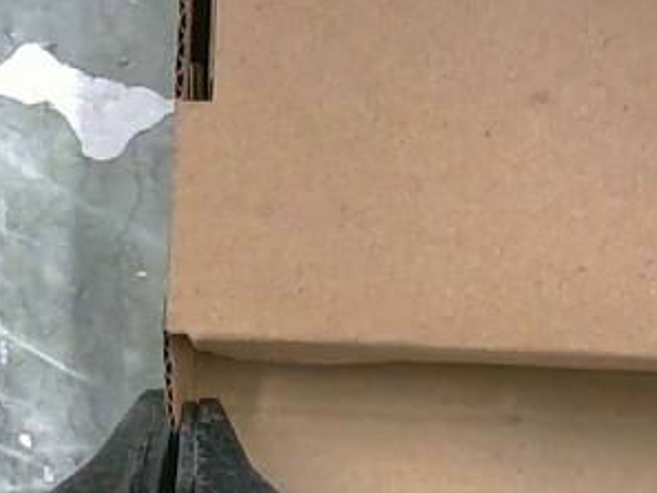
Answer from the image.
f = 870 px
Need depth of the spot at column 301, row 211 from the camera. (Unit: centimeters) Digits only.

11.6

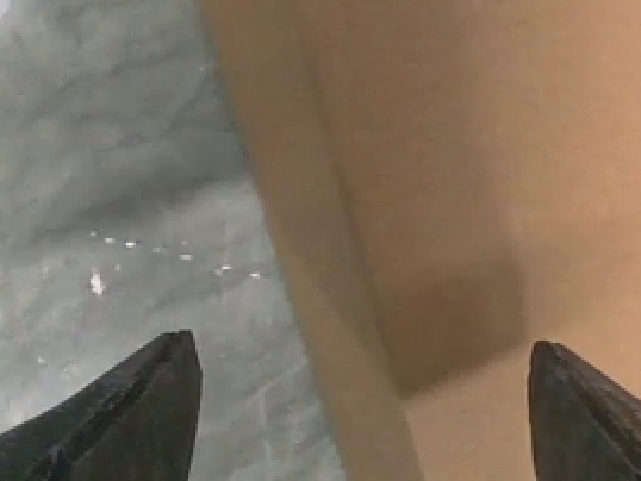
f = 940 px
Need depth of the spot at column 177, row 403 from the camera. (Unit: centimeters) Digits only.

13.4

